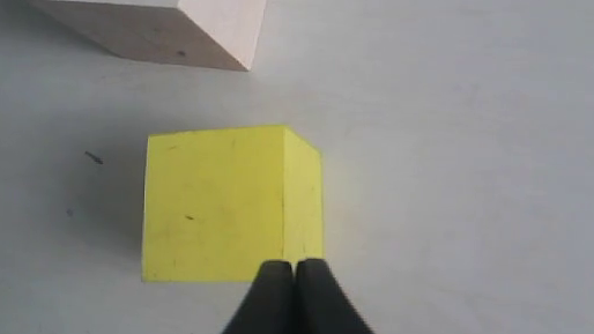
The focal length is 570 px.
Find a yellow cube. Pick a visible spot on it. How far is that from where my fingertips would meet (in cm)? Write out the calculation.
Where the fingertips would meet: at (295, 304), depth ≈ 12.0 cm
Yellow cube: at (234, 195), depth ≈ 22.0 cm
Ahead = object depth - fingertip depth = 22.0 - 12.0 = 10.0 cm
Right of the fingertips ≈ -2.2 cm
Down from the fingertips ≈ -1.4 cm
Distance = sqrt(ahead^2 + right^2 + down^2) = sqrt(10.0^2 + (-2.2)^2 + (-1.4)^2) = 10.3 cm
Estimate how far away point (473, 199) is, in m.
0.252
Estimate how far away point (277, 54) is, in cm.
29.6
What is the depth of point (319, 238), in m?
0.262
